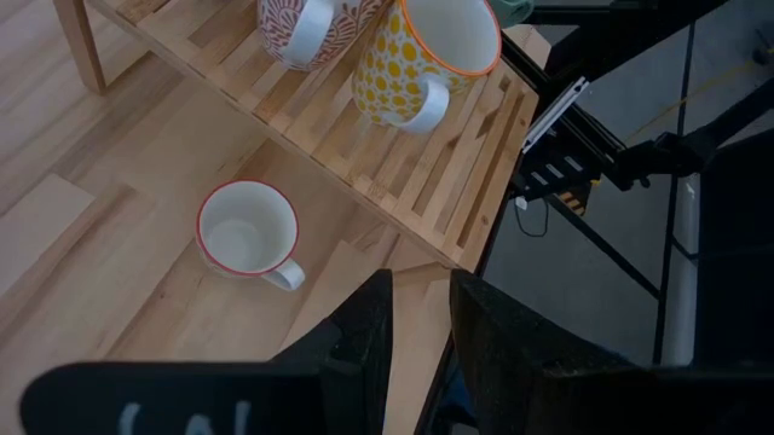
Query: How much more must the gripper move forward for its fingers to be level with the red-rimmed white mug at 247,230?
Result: 29.2 centimeters
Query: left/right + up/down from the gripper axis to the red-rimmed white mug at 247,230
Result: Left 16.4 centimeters, then down 9.6 centimeters
